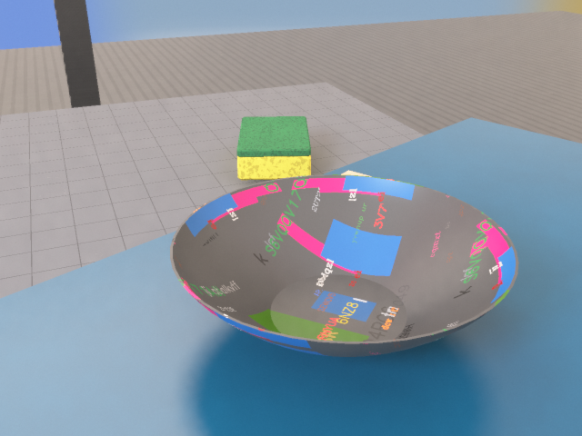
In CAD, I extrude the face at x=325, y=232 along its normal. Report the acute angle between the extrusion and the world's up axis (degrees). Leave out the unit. 39
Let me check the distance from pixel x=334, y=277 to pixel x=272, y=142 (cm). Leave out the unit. 16.7
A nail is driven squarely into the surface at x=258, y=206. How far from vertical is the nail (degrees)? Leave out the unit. 48
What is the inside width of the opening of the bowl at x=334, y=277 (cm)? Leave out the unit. 15.8
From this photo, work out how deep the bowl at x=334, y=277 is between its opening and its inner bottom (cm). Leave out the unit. 4.1
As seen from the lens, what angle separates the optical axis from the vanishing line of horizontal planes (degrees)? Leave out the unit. 26
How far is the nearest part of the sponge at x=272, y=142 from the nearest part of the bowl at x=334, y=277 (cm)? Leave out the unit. 9.8
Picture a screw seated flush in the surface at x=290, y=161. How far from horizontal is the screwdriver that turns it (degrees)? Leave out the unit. 6
